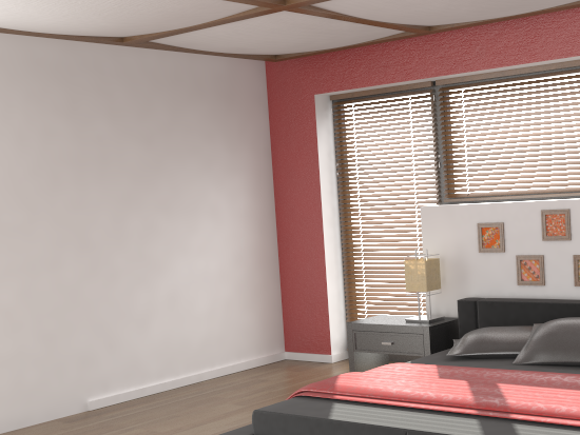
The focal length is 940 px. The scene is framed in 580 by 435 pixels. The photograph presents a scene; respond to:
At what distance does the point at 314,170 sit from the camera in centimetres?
734

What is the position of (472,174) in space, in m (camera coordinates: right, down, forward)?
(1.30, -0.31, 6.58)

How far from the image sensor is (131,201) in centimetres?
661

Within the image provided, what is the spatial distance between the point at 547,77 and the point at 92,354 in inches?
140

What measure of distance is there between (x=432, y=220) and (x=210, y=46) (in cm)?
191

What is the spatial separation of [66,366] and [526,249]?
10.1 feet

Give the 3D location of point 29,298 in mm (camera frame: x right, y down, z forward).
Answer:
(-1615, 510, 6008)

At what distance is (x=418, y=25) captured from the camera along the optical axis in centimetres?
609

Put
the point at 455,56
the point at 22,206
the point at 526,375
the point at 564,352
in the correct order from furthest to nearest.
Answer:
the point at 455,56
the point at 22,206
the point at 564,352
the point at 526,375

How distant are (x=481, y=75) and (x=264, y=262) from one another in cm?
232

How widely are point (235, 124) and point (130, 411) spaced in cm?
239

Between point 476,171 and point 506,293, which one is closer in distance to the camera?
point 506,293

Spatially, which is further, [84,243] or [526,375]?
[84,243]

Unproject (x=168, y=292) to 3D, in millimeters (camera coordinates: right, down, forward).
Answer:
(-867, 539, 6815)

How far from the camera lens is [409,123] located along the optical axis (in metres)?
6.90

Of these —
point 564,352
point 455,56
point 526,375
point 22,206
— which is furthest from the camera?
point 455,56

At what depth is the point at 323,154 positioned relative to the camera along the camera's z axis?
735cm

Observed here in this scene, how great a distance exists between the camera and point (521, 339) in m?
5.32

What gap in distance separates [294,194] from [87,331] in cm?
204

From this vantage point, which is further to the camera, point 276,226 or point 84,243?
point 276,226

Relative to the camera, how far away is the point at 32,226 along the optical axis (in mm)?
6046

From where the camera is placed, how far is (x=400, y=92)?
23.0ft

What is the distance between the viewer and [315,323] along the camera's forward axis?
7.43 m
